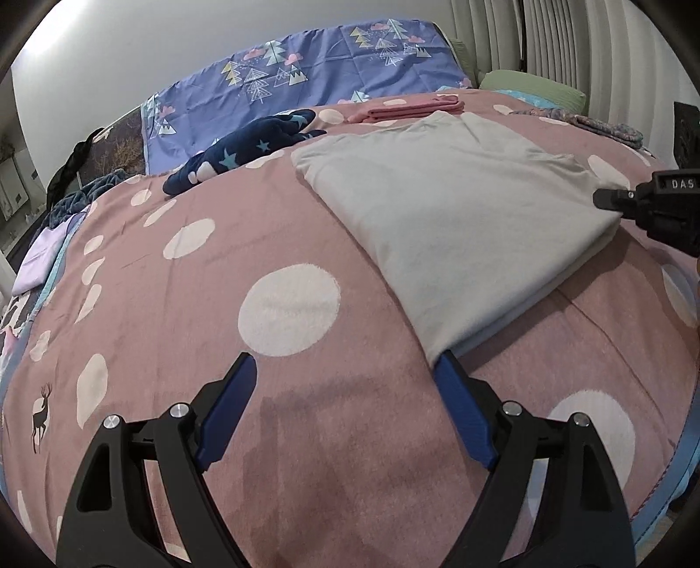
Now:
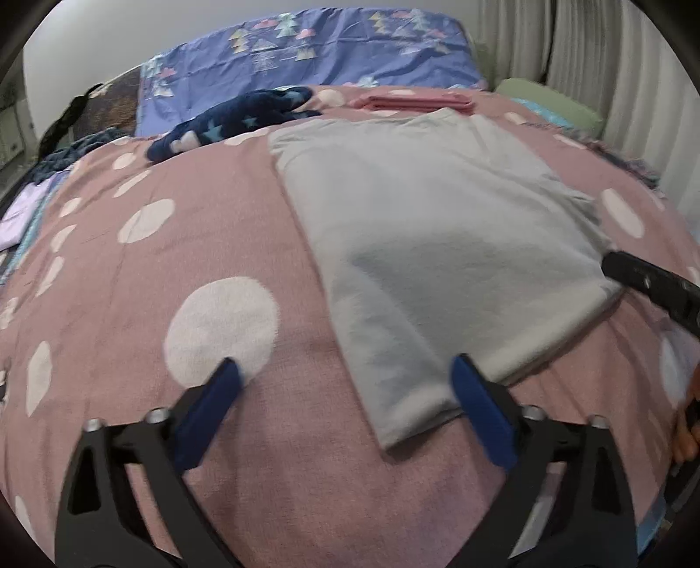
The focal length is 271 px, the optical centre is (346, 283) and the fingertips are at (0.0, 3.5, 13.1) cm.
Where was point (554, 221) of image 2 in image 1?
[545, 184]
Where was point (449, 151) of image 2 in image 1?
[447, 146]
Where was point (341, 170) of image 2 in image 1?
[363, 173]
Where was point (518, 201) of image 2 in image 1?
[512, 175]
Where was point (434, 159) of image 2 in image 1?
[436, 155]
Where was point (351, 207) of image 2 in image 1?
[379, 198]
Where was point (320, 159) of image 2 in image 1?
[342, 168]
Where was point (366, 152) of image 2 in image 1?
[379, 158]
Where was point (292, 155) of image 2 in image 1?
[318, 167]
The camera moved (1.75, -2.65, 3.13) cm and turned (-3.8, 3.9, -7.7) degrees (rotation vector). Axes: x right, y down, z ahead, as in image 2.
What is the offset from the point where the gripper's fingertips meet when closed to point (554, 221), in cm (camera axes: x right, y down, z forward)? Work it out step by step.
Same point in image 1: (545, 184)
Lens distortion: too large to triangulate
Depth by eye: about 15.1 cm
Right of the camera: about 15.2 cm
Down from the camera: about -4.5 cm
From the fingertips = (right, down, depth) - fingertips = (15.2, -4.5, 15.1) - (0.0, 3.5, 13.1) = (15.2, -8.0, 2.0) cm
Between the fingers? no
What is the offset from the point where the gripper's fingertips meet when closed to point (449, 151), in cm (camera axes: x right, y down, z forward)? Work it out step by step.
Same point in image 1: (447, 146)
Lens distortion: too large to triangulate
Depth by eye: about 21.6 cm
Right of the camera: about 9.5 cm
Down from the camera: about -12.2 cm
From the fingertips = (right, down, depth) - fingertips = (9.5, -12.2, 21.6) - (0.0, 3.5, 13.1) = (9.5, -15.7, 8.5) cm
Between the fingers? no
